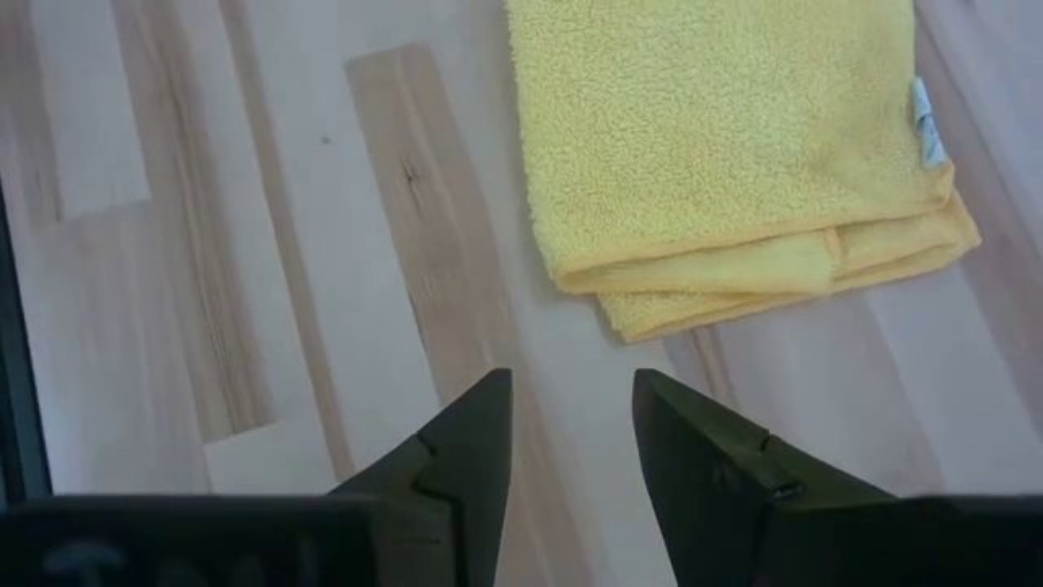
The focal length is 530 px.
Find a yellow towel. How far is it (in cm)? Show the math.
Location: (722, 141)
Edges: (528, 175), (914, 126)
Size in pixels = sqrt((914 - 528)^2 + (175 - 126)^2) = 389 px
True size: about 16.2 cm
Depth = focal length * true size / size in pixels = 530 * 16.2 / 389 = 22.1 cm
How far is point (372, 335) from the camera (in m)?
0.20
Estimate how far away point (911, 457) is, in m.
0.20
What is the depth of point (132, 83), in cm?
21.8
